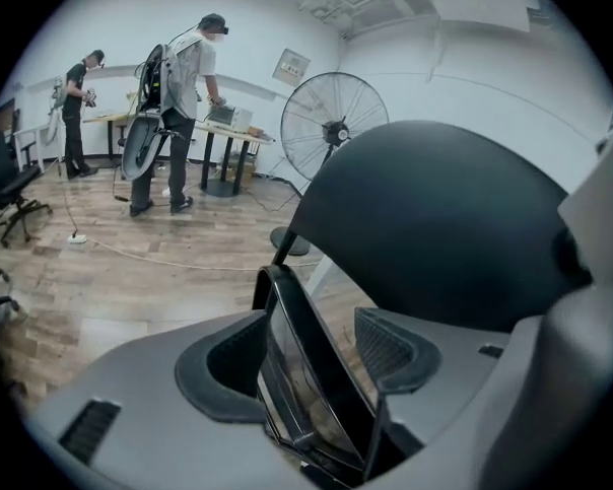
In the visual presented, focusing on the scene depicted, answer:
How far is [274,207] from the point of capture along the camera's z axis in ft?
6.50

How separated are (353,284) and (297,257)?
1.979 ft

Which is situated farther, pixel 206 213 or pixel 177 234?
pixel 206 213

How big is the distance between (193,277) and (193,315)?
0.26m

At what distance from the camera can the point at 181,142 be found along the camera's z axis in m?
0.83

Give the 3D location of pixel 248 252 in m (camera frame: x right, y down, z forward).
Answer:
(-0.482, 0.060, 1.226)

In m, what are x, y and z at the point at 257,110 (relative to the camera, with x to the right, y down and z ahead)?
(-0.818, -2.185, 1.929)

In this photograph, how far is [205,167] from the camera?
1.50m

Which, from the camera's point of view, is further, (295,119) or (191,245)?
(191,245)

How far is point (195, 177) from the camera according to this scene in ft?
5.89

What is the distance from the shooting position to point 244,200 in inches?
71.71

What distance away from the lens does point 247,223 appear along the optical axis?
1495 mm

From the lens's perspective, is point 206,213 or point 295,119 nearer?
point 295,119

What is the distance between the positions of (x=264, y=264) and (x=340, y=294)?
2.258ft

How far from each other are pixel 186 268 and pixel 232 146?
2203 mm

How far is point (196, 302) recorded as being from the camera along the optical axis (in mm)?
755

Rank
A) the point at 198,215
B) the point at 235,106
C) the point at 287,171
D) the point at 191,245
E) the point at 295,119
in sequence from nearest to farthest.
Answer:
the point at 295,119
the point at 191,245
the point at 198,215
the point at 235,106
the point at 287,171

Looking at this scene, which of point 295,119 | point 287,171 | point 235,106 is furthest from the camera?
point 287,171

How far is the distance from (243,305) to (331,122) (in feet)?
4.33

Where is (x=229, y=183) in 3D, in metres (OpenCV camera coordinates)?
(-1.123, -0.897, 2.015)

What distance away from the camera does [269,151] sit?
2448 mm

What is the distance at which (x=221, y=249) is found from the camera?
112.7 cm

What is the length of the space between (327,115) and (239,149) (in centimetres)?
200.7
